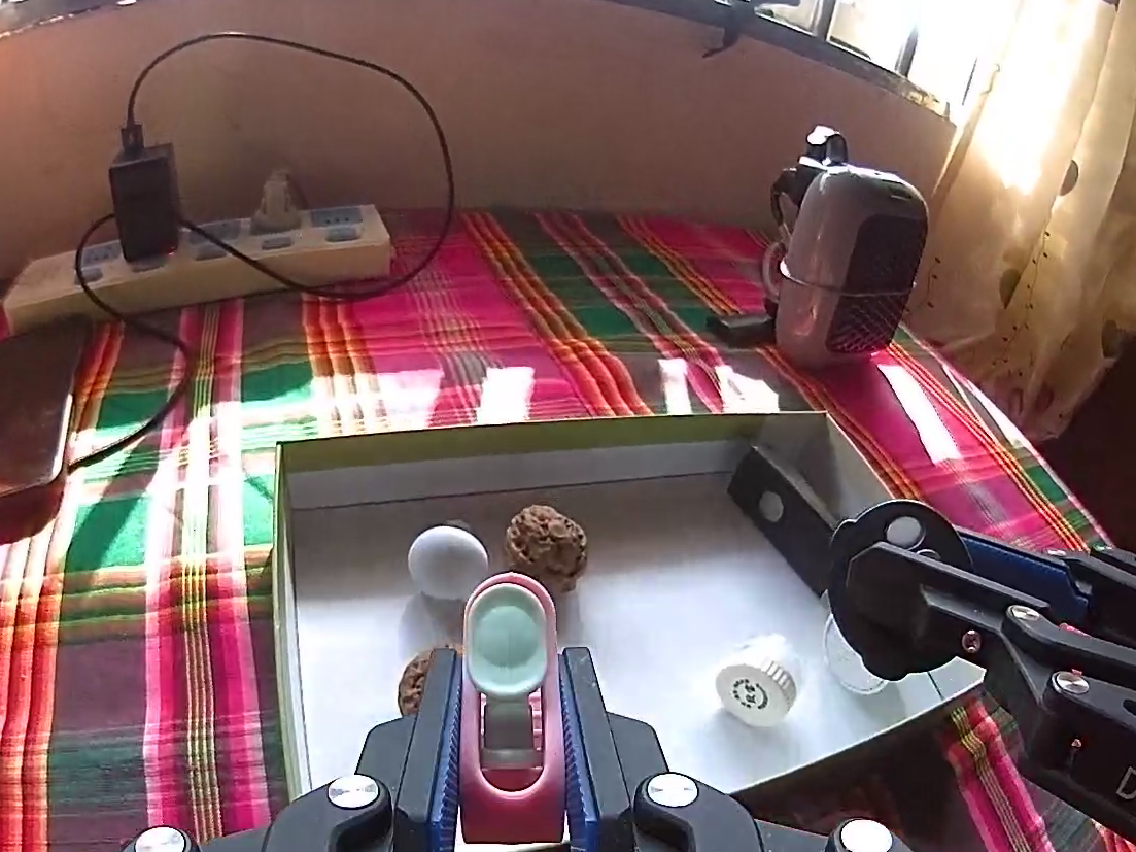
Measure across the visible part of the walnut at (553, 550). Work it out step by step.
True size ≈ 2.9 cm
Endpoints: (509, 525), (584, 568)
Size in pixels = √((584 - 509)² + (568 - 525)²) = 86 px
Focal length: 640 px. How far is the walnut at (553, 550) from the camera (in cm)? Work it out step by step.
Depth = focal length · true size / size in pixels = 640 · 2.9 / 86 = 21.6 cm
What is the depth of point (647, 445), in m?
0.257
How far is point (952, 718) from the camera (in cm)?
20.1
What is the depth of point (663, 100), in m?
0.452
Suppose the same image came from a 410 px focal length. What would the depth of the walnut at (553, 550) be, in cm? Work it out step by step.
Depth = focal length · true size / size in pixels = 410 · 2.9 / 86 = 13.8 cm
